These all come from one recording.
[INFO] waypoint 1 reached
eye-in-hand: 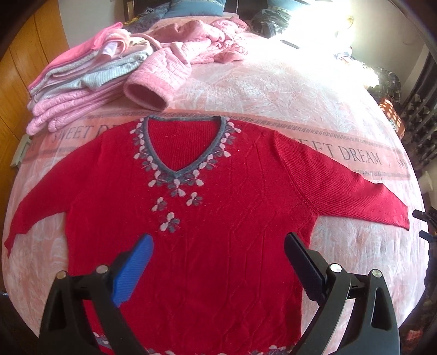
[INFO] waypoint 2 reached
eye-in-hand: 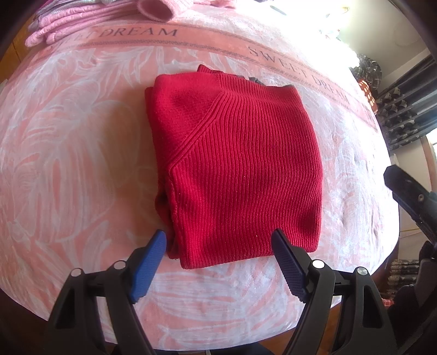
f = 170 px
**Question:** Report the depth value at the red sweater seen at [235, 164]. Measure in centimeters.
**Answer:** 17.2 cm.

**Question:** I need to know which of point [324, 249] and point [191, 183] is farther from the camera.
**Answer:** Point [324, 249].

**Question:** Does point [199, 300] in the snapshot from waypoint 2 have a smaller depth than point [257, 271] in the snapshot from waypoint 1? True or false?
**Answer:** True.

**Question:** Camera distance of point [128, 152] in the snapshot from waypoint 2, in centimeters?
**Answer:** 18.0 cm.

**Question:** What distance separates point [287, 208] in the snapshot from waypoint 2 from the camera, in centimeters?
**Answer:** 19.7 cm.

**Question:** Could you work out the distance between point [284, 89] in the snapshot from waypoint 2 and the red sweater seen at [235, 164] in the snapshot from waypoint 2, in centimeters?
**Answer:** 20.1 cm.

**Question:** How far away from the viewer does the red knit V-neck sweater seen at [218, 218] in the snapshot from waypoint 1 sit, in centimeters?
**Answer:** 24.3 cm.

